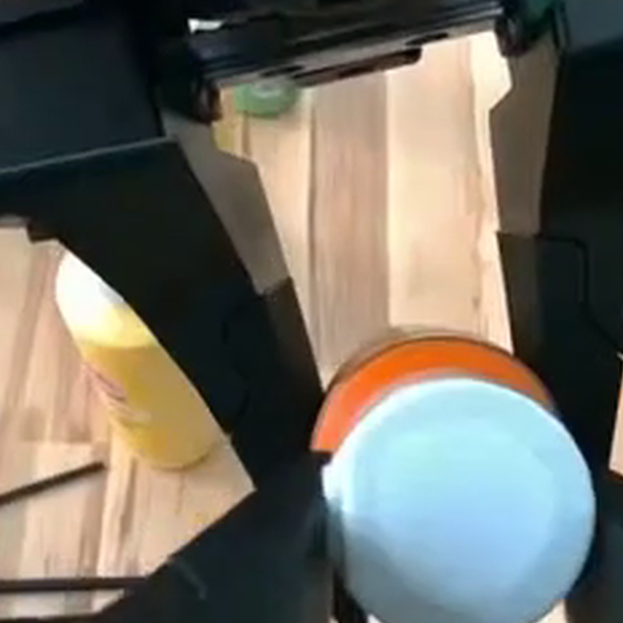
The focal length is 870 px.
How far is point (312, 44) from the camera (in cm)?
11.8
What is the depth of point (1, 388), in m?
0.417
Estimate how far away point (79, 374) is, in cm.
42.4
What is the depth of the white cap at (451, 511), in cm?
9.0
